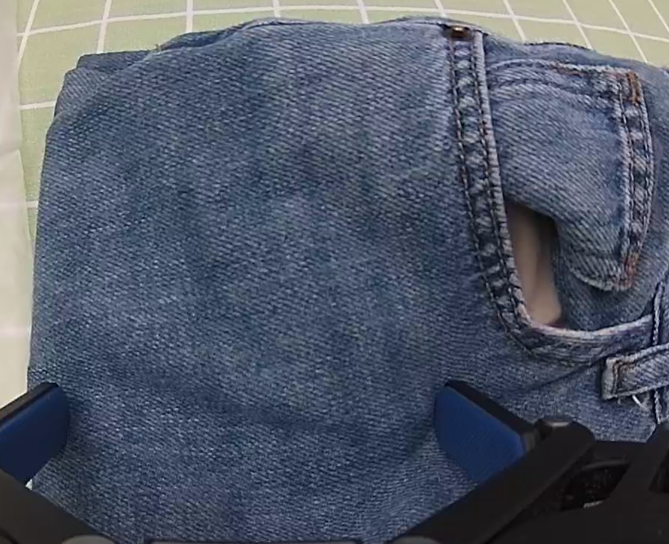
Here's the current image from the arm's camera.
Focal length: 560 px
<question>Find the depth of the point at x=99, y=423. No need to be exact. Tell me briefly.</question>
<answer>I'd say 0.13 m.</answer>
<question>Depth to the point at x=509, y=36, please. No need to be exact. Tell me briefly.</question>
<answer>0.23 m, roughly.</answer>
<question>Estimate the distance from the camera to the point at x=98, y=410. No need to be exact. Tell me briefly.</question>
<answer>Estimated at 0.13 m.</answer>
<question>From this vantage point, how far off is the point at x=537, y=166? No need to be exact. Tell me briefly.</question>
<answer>About 0.13 m from the camera.</answer>
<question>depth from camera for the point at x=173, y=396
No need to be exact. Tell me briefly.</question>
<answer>It's roughly 0.13 m from the lens.</answer>
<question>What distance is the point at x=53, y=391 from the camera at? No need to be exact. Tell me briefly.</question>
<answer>Depth: 0.12 m.</answer>
